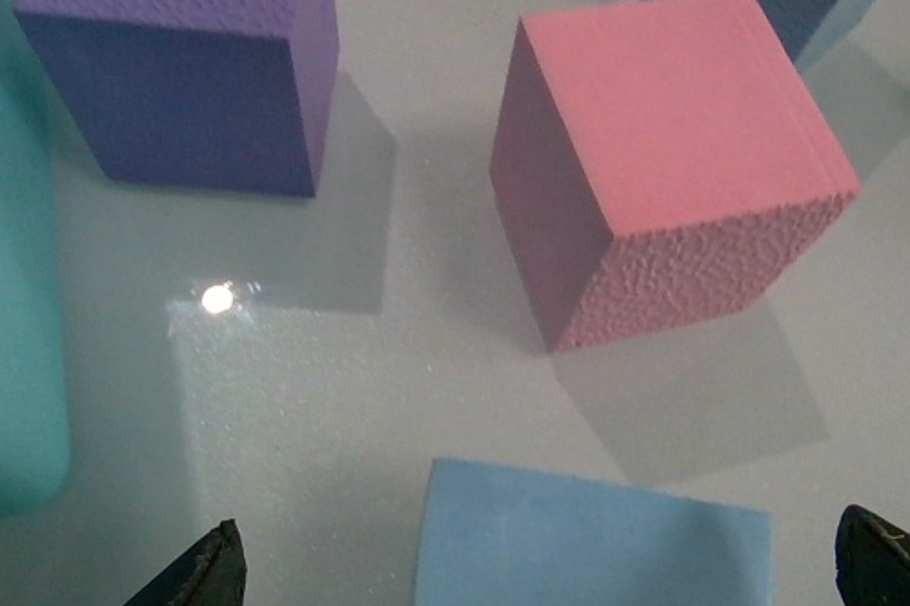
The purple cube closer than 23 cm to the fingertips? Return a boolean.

true

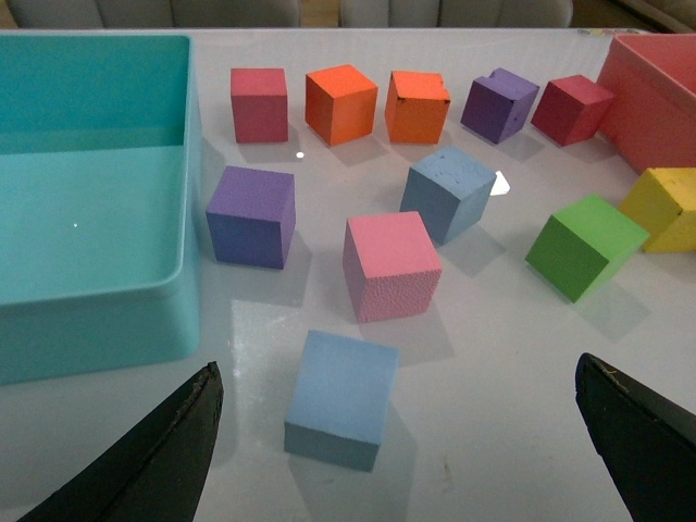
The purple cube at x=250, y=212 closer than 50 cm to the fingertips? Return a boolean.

true

